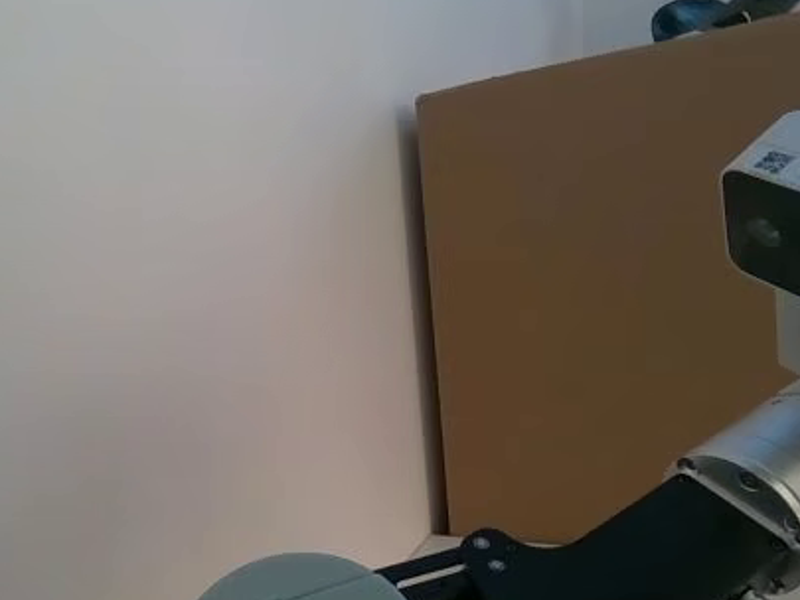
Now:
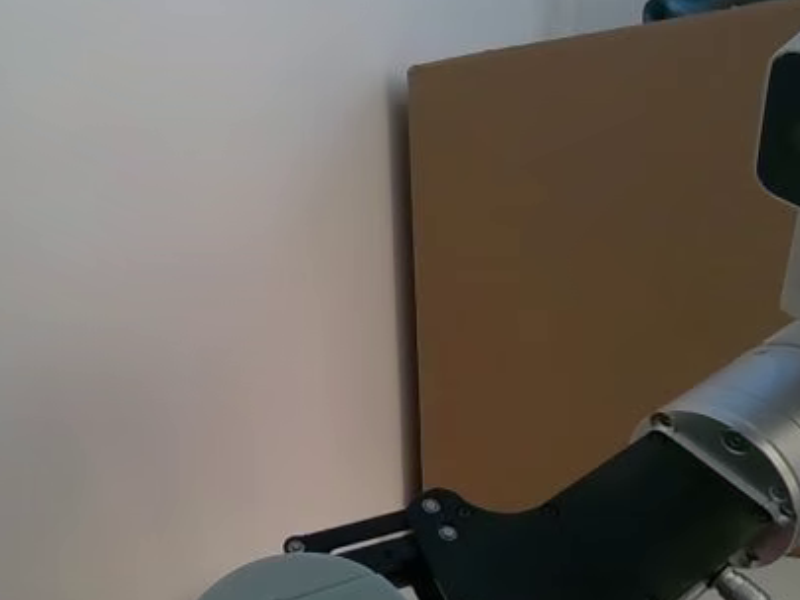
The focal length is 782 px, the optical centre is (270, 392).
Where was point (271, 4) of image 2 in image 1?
[278, 49]
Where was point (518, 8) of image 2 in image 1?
[526, 27]
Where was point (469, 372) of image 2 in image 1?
[489, 391]
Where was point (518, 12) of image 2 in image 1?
[526, 31]
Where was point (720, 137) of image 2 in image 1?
[727, 152]
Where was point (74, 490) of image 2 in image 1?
[104, 528]
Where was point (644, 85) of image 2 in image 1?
[649, 105]
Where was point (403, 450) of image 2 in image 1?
[428, 471]
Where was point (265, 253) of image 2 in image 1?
[282, 288]
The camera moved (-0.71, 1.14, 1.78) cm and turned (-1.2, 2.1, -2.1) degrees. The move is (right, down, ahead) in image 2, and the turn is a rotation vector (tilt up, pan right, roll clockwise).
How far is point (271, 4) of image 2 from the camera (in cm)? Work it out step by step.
Match in image 1: (278, 49)
Lens distortion: small
Without the rotation = (278, 49) rotated by (1.2, -2.1, 2.1) degrees = (262, 29)
Disparity in y = 29 - 4 = 25 px
Pixels from centre = 29 - 392 = -363 px
Depth = (focal length * move down - pixels from centre * move ahead) / disparity = (782 * 1.14 - (-363) * 1.78) / 25 = (891.48 - (-646.14)) / 25 = 1537.62 / 25 = 61.5 cm
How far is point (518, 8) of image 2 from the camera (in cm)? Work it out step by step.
Match in image 1: (526, 27)
Lens distortion: small
Without the rotation = (526, 27) rotated by (1.2, -2.1, 2.1) degrees = (510, 20)
Disparity in y = 20 - 8 = 12 px
Pixels from centre = 20 - 392 = -372 px
Depth = (focal length * move down - pixels from centre * move ahead) / disparity = (782 * 1.14 - (-372) * 1.78) / 12 = (891.48 - (-662.16)) / 12 = 1553.64 / 12 = 129.5 cm
